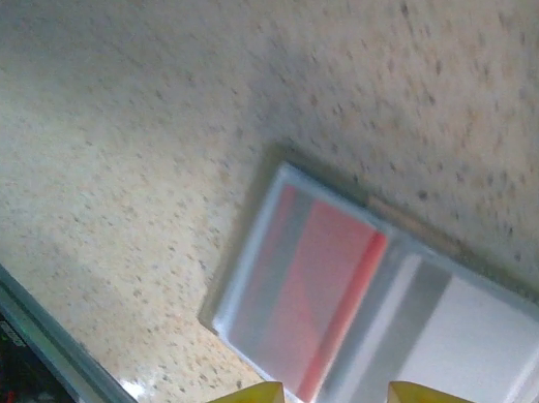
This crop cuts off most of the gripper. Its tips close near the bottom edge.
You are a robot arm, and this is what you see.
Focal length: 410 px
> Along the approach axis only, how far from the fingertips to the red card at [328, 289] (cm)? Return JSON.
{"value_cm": 7.8}
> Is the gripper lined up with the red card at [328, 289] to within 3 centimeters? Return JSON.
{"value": true}
